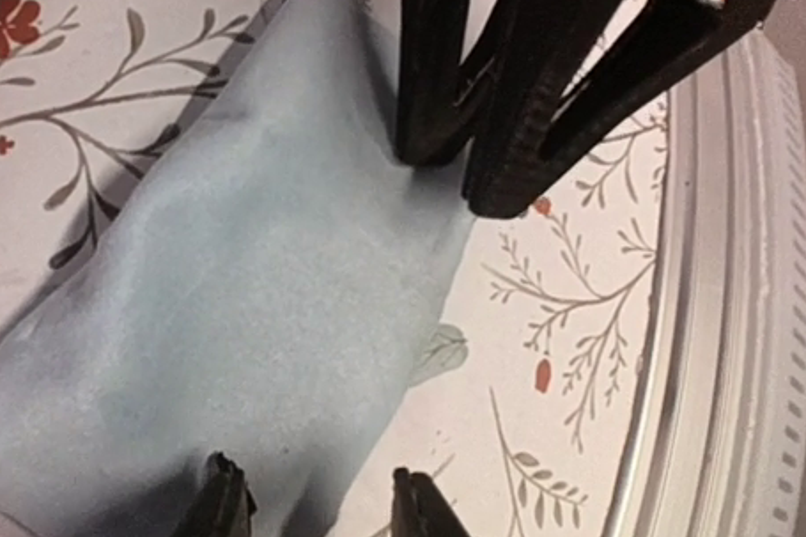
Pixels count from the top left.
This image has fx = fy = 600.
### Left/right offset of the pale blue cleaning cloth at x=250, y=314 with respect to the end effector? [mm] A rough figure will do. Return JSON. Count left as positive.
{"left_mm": 13}

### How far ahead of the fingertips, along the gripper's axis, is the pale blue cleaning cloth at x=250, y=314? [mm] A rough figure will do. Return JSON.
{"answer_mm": 24}

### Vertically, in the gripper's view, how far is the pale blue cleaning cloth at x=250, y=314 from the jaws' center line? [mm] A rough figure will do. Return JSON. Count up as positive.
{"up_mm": 21}

